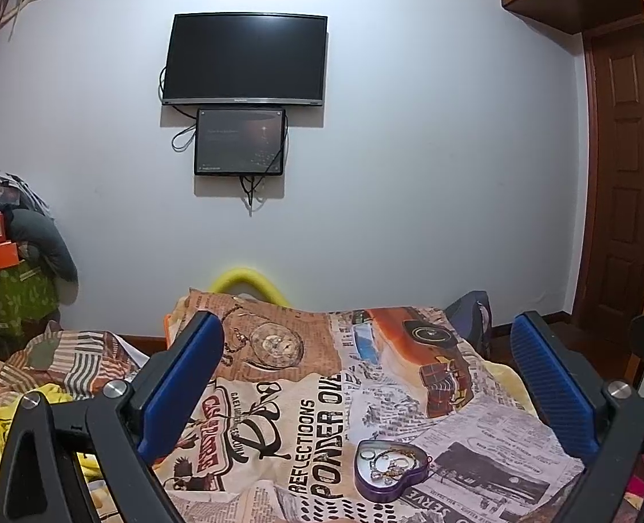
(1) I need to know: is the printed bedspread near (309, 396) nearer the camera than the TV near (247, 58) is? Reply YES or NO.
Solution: YES
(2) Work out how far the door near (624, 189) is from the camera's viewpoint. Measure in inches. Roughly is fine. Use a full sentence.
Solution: From where the picture was taken, the door near (624, 189) is about 56 inches away.
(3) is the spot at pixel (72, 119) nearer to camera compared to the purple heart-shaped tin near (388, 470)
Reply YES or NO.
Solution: NO
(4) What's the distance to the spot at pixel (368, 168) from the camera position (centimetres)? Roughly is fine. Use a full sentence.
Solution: The spot at pixel (368, 168) sits 156 centimetres from the camera.
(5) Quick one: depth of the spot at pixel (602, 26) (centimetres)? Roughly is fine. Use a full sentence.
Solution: The distance from the camera to the spot at pixel (602, 26) is 125 centimetres.
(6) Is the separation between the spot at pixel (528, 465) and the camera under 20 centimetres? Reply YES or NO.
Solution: NO
